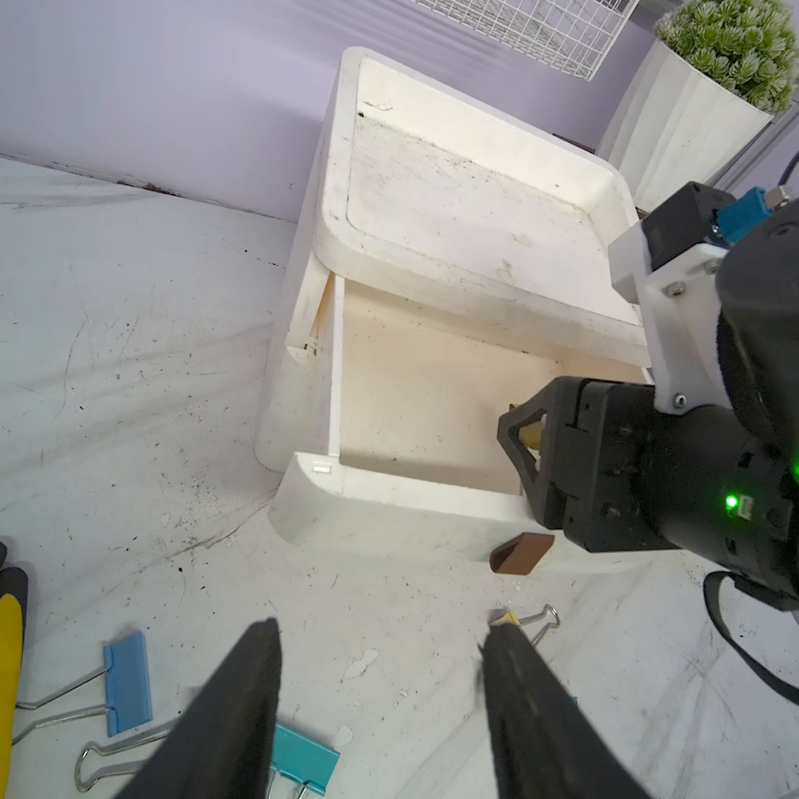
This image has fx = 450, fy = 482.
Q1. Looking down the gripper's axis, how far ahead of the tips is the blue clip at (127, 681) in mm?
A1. 123

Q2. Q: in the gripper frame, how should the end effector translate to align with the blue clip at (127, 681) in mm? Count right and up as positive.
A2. -175, -207

